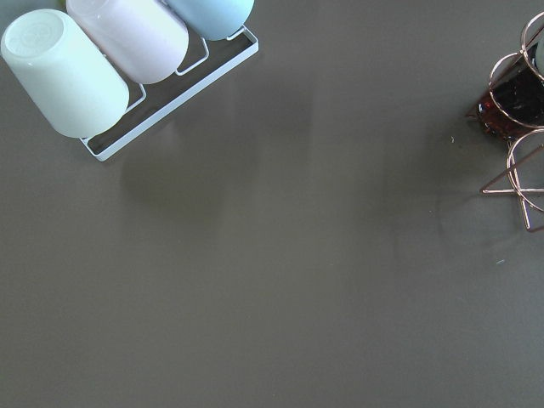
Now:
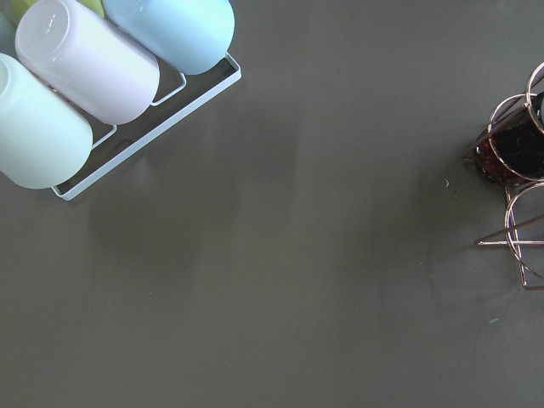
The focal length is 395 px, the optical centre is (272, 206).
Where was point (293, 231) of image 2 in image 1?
[310, 185]
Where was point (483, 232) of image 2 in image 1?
[487, 181]
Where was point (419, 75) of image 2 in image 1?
[423, 44]
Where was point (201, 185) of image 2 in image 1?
[223, 146]
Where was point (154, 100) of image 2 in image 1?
[179, 70]
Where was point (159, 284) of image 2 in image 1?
[187, 234]
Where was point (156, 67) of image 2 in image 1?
[186, 31]
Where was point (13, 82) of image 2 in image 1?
[66, 33]
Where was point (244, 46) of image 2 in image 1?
[261, 21]
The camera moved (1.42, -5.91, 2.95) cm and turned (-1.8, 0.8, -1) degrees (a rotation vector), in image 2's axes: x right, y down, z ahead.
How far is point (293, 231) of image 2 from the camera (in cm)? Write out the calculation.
Match in image 1: (310, 185)
Lens distortion: small
Corrected for the turn = (310, 185) rotated by (1.8, -0.8, 1) degrees = (305, 173)
Parallax in y = 173 − 231 = -58 px
Pixels from centre = 173 − 206 = -33 px
Depth = (focal length × move down − pixels from centre × move ahead) / parallax = (395 × (-5.91) − (-33) × 2.95) / (-58) = (-2334.45 − (-97.35)) / (-58) = -2237.1 / (-58) = 38.6 cm
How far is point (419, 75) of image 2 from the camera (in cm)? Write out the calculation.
Match in image 1: (423, 44)
Lens distortion: small
Corrected for the turn = (423, 44) rotated by (1.8, -0.8, 1) degrees = (422, 33)
Parallax in y = 33 − 75 = -42 px
Pixels from centre = 33 − 206 = -173 px
Depth = (focal length × move down − pixels from centre × move ahead) / parallax = (395 × (-5.91) − (-173) × 2.95) / (-42) = (-2334.45 − (-510.35)) / (-42) = -1824.1 / (-42) = 43.4 cm
